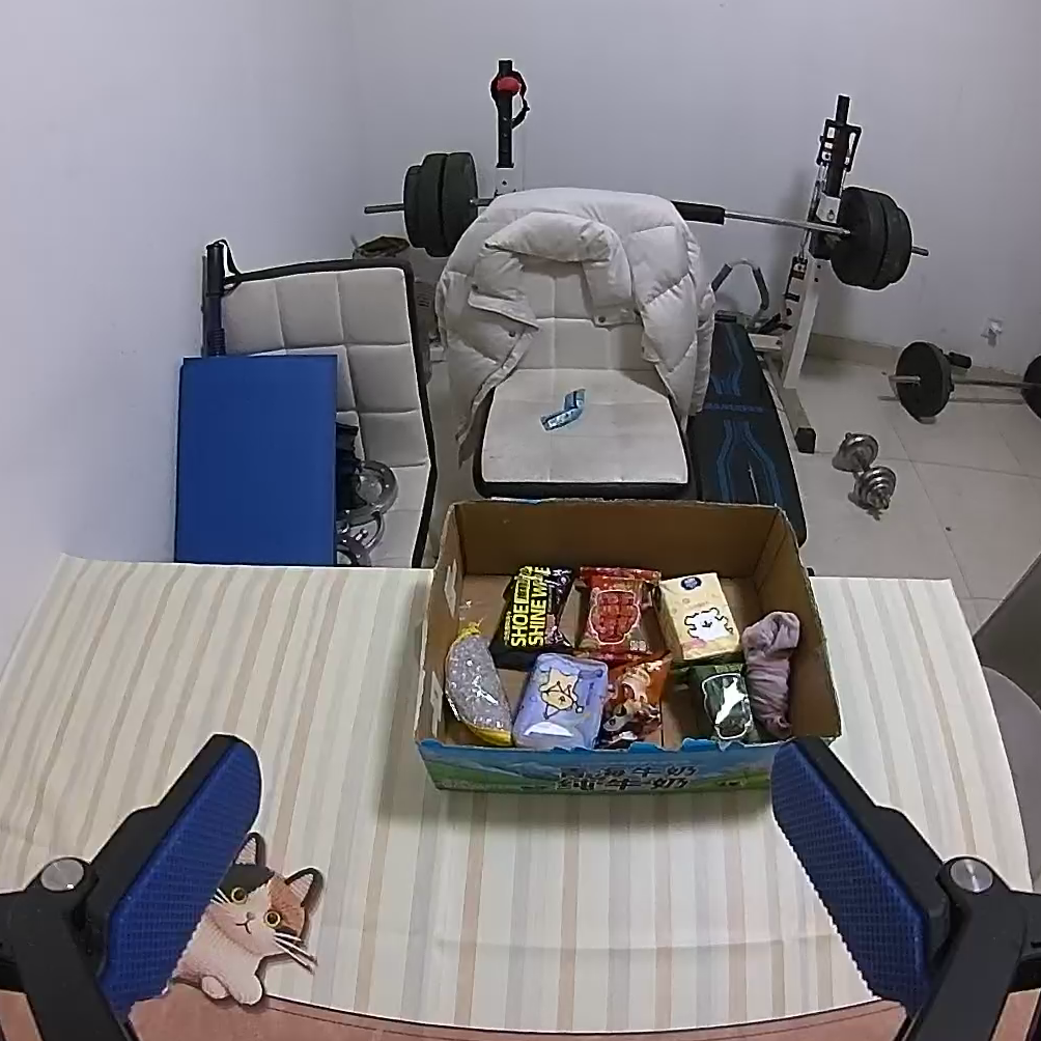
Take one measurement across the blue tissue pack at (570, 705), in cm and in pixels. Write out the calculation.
True size ≈ 7.3 cm
Opposite edges: (521, 697), (602, 711)
Size in pixels = √((602 - 521)² + (711 - 697)²) = 82 px
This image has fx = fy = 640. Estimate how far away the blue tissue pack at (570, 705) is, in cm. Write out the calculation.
Depth = focal length · true size / size in pixels = 640 · 7.3 / 82 = 57.0 cm
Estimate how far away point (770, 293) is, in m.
2.026
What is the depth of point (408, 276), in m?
1.030
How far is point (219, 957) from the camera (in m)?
0.435
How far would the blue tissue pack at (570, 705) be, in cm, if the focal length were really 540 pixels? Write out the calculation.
Depth = focal length · true size / size in pixels = 540 · 7.3 / 82 = 48.1 cm
